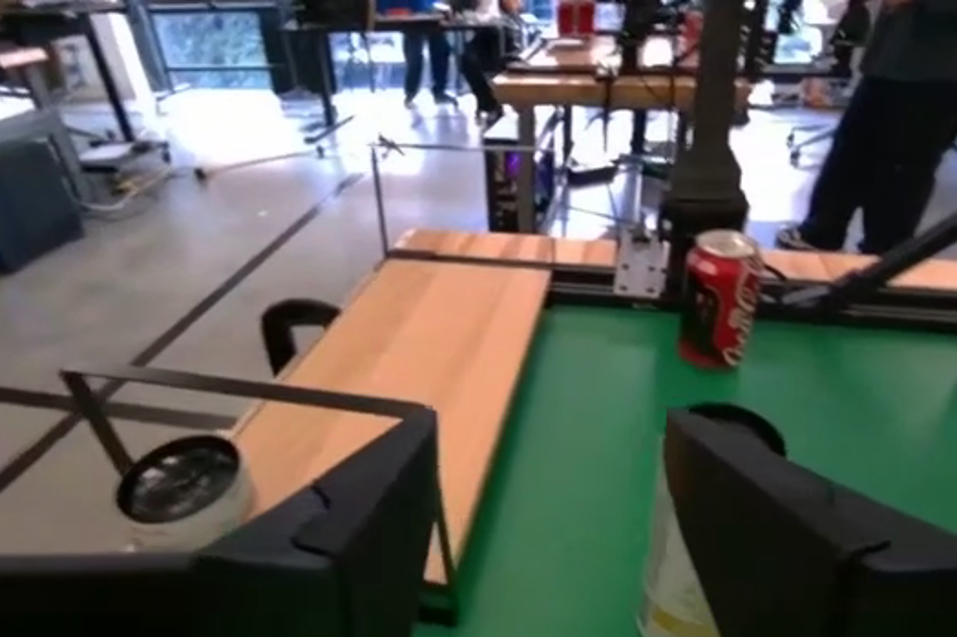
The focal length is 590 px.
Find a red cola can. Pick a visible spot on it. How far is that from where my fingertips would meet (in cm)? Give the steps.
Where the fingertips would meet: pixel (552, 438), depth ~ 11.0 cm
Red cola can: pixel (724, 261), depth ~ 54.4 cm
Forward = object depth - fingertip depth = 54.4 - 11.0 = 43.4 cm
Right of the fingertips ~ 19.9 cm
Down from the fingertips ~ -8.6 cm
Straight-line distance = sqrt(forward**2 + right**2 + down**2) = sqrt(43.4**2 + 19.9**2 + (-8.6)**2) = 48.5 cm
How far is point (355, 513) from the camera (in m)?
0.067
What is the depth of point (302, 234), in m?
3.012
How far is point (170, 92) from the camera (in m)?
4.939
